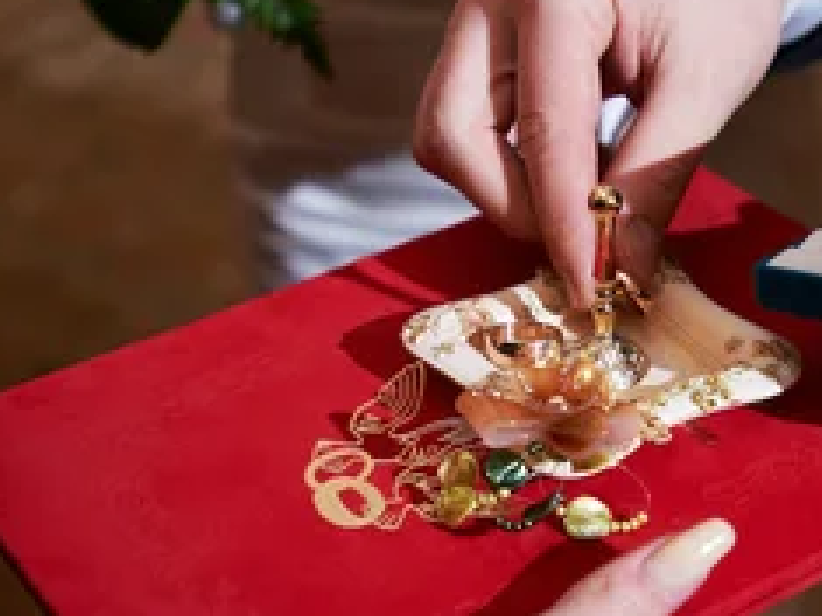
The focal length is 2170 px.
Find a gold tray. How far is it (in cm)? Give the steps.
Pixel: (666, 334)
Endpoints: (407, 330), (795, 369)
Size in the image = √((795 - 407)² + (369 - 330)²) = 390 px
True size ≈ 10.5 cm
Depth = focal length · true size / size in the image = 2170 · 10.5 / 390 = 58.4 cm
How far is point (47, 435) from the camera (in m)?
0.557
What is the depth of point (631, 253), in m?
0.596
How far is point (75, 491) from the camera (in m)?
0.541
